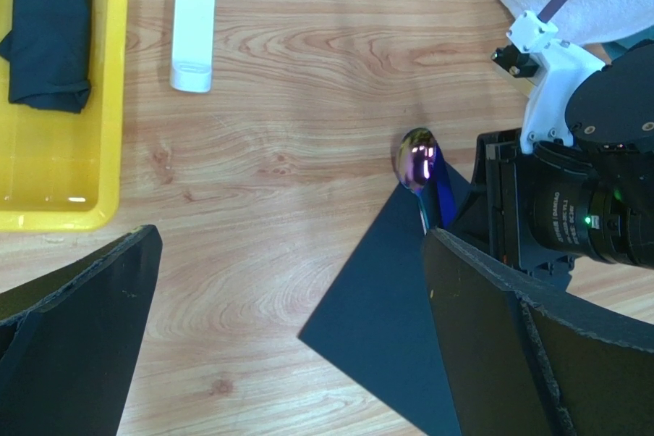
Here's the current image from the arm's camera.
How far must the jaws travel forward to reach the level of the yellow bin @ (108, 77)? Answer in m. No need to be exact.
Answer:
0.15 meters
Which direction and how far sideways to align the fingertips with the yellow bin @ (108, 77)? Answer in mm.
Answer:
Left: 112 millimeters
